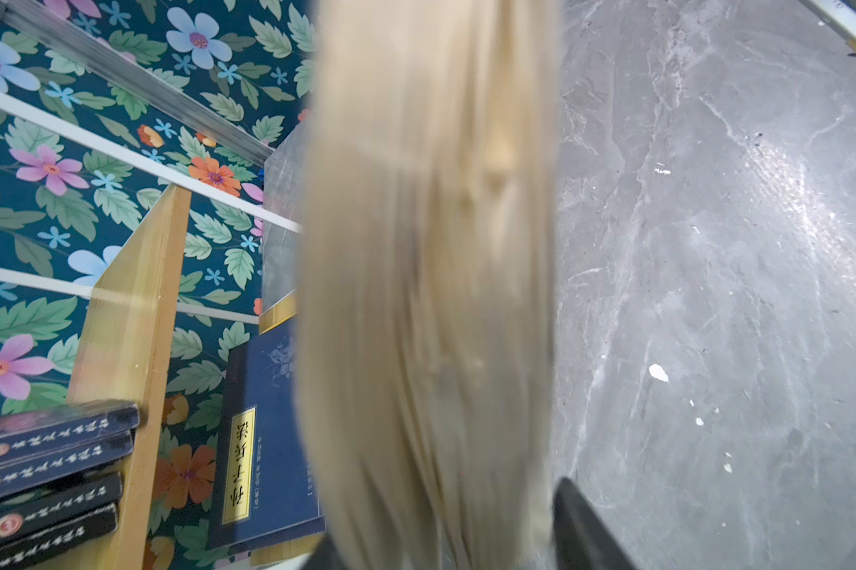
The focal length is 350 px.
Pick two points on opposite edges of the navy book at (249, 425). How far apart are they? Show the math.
Real size ~ 19.1 cm
Opposite edges: (237, 347), (268, 545)
Apparent size = sqrt((268 - 237)**2 + (545 - 347)**2) = 200 px
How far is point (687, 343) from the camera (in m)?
0.241
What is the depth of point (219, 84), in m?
0.649
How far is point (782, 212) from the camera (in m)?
0.229
